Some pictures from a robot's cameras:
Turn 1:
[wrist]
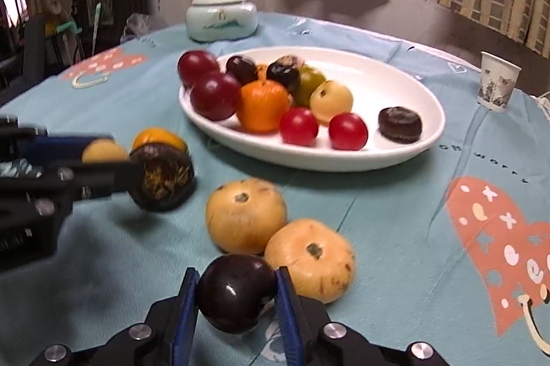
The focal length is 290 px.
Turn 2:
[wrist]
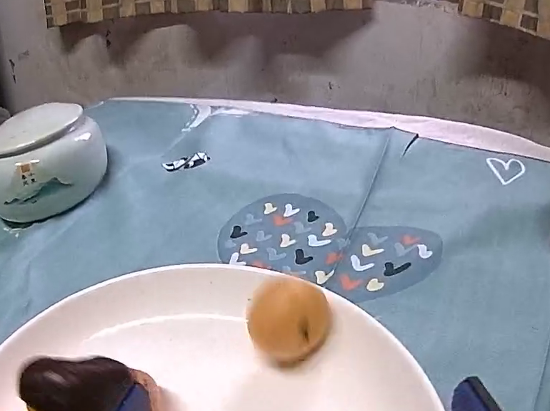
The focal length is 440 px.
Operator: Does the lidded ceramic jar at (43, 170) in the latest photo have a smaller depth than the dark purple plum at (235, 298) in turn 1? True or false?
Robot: false
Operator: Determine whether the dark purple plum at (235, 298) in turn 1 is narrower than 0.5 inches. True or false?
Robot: false
